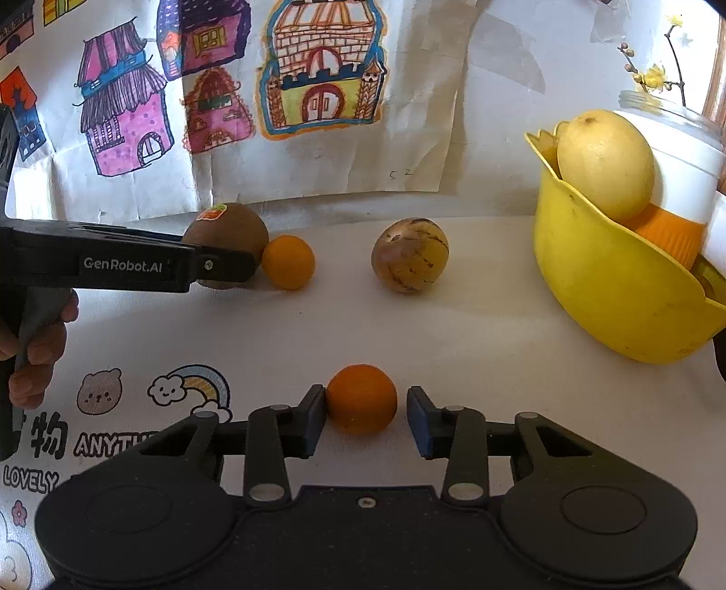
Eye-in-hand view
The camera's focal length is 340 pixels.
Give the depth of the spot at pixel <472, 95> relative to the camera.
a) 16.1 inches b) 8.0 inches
b)
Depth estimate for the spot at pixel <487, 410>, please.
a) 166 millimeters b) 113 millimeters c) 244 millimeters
a)
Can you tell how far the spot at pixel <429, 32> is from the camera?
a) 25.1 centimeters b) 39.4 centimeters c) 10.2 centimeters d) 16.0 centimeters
d)
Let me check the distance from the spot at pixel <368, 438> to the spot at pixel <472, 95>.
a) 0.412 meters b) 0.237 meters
b)
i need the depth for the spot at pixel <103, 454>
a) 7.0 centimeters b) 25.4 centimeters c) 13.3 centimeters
c)
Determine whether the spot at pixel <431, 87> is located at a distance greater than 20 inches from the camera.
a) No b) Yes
a)
